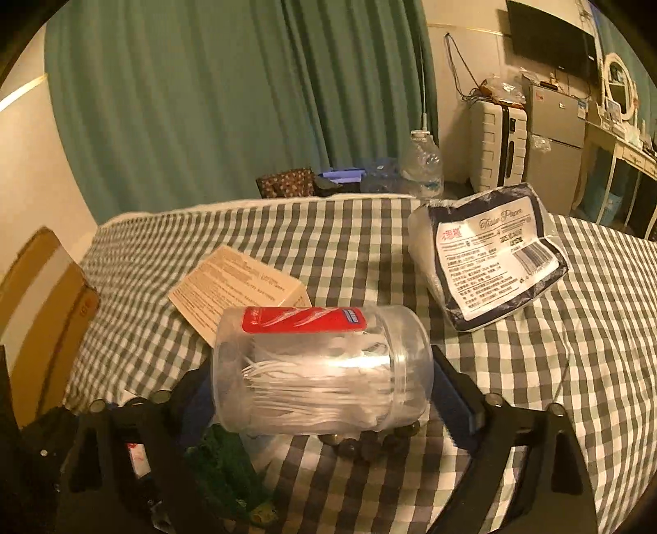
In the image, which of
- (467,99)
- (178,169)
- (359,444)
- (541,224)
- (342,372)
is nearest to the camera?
(342,372)

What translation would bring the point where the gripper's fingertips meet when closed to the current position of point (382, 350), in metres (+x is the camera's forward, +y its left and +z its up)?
(-0.036, -0.020, 0.008)

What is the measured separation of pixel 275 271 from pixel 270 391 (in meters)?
0.10

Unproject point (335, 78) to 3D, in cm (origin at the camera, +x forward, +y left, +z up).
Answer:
(134.8, -4.4, 134.5)

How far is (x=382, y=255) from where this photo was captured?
20.0 cm

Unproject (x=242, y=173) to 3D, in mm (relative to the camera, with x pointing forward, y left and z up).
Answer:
(1115, 419, 499)

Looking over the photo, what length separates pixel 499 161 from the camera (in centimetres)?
99.6

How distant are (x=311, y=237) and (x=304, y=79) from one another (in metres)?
1.73

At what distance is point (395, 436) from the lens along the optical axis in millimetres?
109

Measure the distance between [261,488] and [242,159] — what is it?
4.169 feet

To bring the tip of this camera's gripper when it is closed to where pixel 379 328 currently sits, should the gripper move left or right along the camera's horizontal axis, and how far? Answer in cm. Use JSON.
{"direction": "right", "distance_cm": 2.0}

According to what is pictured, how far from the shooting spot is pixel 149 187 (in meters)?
0.67

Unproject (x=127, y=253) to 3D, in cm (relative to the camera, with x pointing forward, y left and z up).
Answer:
(30.7, 31.9, 3.5)

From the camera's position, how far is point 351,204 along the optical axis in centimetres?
24.0

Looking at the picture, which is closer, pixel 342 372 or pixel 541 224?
pixel 342 372

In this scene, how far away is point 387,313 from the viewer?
10.6 centimetres

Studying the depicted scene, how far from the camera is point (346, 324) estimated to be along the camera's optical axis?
10.1 centimetres

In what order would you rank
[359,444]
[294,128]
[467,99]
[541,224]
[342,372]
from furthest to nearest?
[294,128], [467,99], [541,224], [359,444], [342,372]

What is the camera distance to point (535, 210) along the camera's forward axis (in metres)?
0.14

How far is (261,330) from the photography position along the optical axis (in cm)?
9.7

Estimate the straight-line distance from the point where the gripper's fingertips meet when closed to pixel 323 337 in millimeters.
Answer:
36

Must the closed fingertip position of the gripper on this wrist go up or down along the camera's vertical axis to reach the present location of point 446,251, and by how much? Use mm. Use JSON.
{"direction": "up", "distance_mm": 51}

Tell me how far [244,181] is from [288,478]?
1.25 metres

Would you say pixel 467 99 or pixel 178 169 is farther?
pixel 467 99

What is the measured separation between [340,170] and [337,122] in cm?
38.6

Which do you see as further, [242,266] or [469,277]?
[242,266]

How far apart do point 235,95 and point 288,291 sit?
124.1 cm
